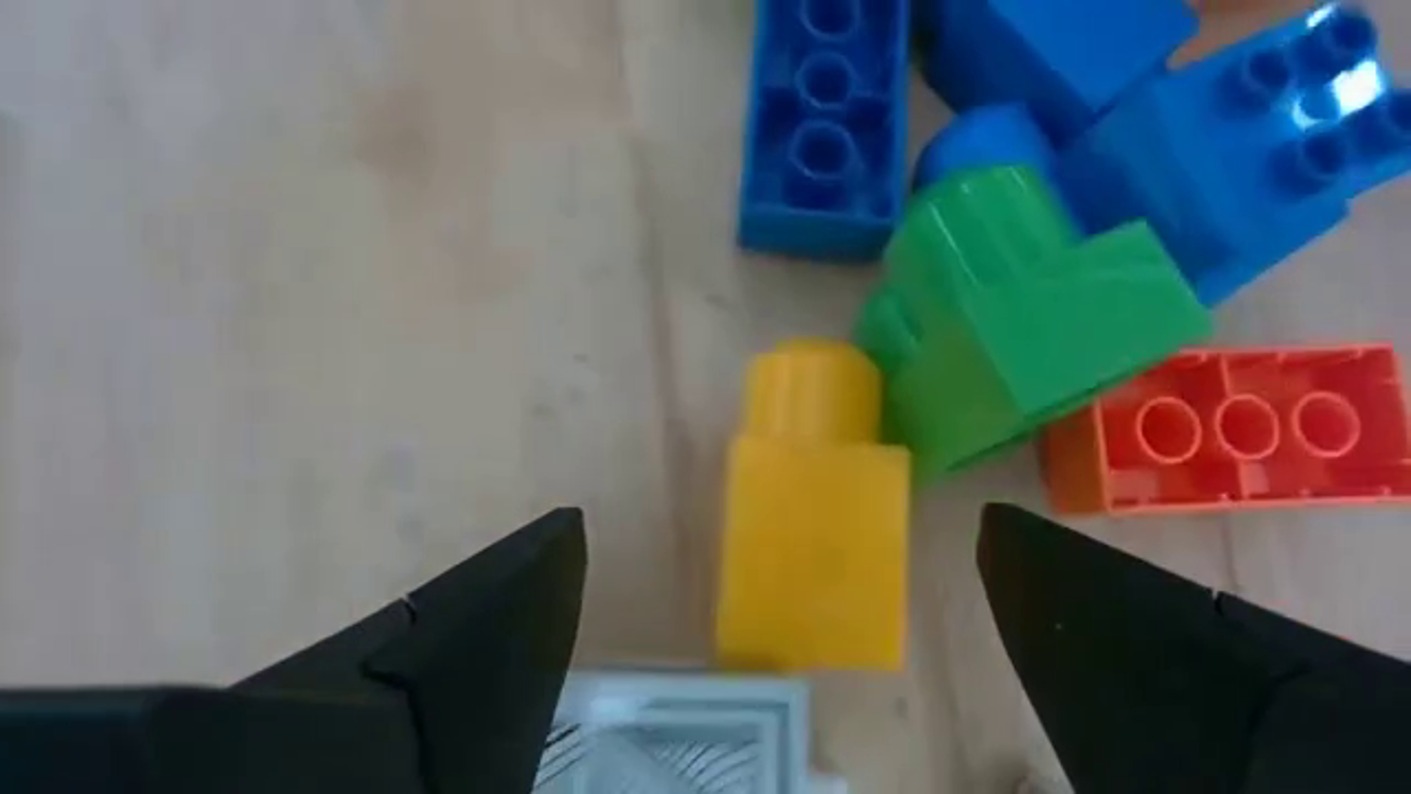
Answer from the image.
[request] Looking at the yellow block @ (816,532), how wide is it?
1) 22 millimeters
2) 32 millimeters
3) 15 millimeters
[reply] 2
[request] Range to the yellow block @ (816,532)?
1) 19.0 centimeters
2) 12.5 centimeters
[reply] 2
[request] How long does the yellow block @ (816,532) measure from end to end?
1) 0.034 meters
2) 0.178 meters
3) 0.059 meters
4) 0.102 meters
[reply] 3
